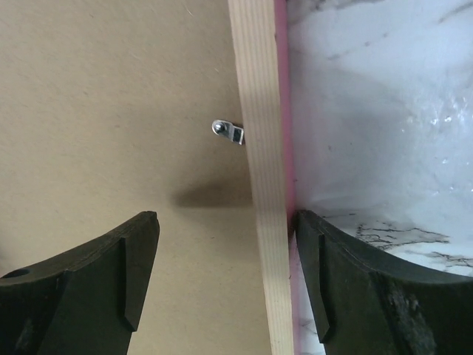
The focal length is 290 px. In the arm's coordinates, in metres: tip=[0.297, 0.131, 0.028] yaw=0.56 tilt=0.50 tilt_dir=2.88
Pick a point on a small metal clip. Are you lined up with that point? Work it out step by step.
Small metal clip: pixel (224, 129)
Where the gripper would land: (232, 207)
Gap right in the picture ~ -0.003 m
Gap up in the picture ~ 0.043 m
Picture right, in the arm's axes = (cos(yaw), sin(yaw)) = (cos(0.56), sin(0.56)) = (0.847, 0.531)
Picture up, in the arm's axes = (-sin(yaw), cos(yaw)) = (-0.531, 0.847)
Move = gap right * picture right + gap up * picture up = -0.003 * (0.847, 0.531) + 0.043 * (-0.531, 0.847) = (-0.025, 0.035) m
Goal = tip + move = (0.297, 0.131) + (-0.025, 0.035) = (0.272, 0.166) m
Distance to move = sqrt((-0.025)**2 + 0.035**2) = 0.043 m
Lined up (within 0.02 m)? 0.043 >= 0.02, so no
